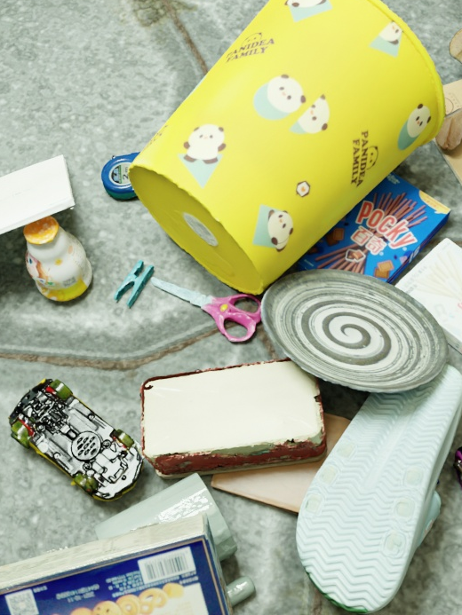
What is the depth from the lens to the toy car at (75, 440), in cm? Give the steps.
Edge pixels: (21, 397), (133, 487)
Real size across the view ≈ 14.0 cm
Apparent size = √((133 − 21)² + (487 − 397)²) = 144 px
Focal length ≈ 820 px
Distance from the camera = focal length × real size ÷ apparent size = 820 × 14.0 ÷ 144 = 79.7 cm
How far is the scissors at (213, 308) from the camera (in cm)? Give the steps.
Edge pixels: (150, 282), (260, 303)
Real size across the view ≈ 12.0 cm
Apparent size = √((260 − 150)² + (303 − 282)²) = 112 px
Distance from the camera = focal length × real size ÷ apparent size = 820 × 12.0 ÷ 112 = 87.9 cm
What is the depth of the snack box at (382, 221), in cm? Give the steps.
Edge pixels: (300, 270), (399, 176)
Real size across the view ≈ 14.6 cm
Apparent size = √((399 − 300)² + (270 − 176)²) = 137 px
Distance from the camera = focal length × real size ÷ apparent size = 820 × 14.6 ÷ 137 = 87.4 cm
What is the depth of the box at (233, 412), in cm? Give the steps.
Edge pixels: (140, 430), (323, 408)
Real size across the view ≈ 17.0 cm
Apparent size = √((323 − 140)² + (430 − 408)²) = 184 px
Distance from the camera = focal length × real size ÷ apparent size = 820 × 17.0 ÷ 184 = 75.8 cm
